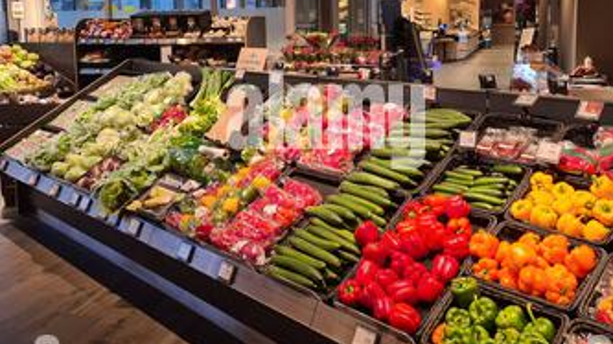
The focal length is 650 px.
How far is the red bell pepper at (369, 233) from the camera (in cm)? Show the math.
Endpoints: (355, 238), (379, 227)
Actual size ≈ 10.6 cm
Size in pixels = √((379 − 355)² + (238 − 227)²) = 26 px
Depth = focal length × actual size / size in pixels = 650 × 10.6 / 26 = 265.0 cm
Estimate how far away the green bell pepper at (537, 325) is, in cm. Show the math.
Endpoints: (527, 303), (550, 342)
Actual size ≈ 13.4 cm
Size in pixels = √((550 − 527)² + (342 − 303)²) = 45 px
Depth = focal length × actual size / size in pixels = 650 × 13.4 / 45 = 193.6 cm
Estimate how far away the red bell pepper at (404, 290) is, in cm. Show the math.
Endpoints: (388, 292), (416, 292)
Actual size ≈ 9.7 cm
Size in pixels = 416 − 388 = 28 px
Depth = focal length × actual size / size in pixels = 650 × 9.7 / 28 = 225.2 cm
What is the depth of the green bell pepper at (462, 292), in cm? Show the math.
Endpoints: (464, 277), (464, 307)
Actual size ≈ 9.9 cm
Size in pixels = 307 − 277 = 30 px
Depth = focal length × actual size / size in pixels = 650 × 9.9 / 30 = 214.5 cm
